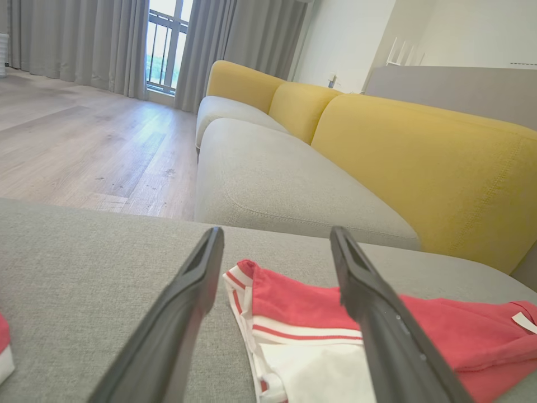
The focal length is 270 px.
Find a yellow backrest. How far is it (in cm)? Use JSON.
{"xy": [467, 172], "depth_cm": 69.2}
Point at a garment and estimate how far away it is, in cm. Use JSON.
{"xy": [301, 333], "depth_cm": 20.7}
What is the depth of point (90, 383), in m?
0.156
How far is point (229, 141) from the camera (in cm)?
96.3
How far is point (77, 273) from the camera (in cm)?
22.8
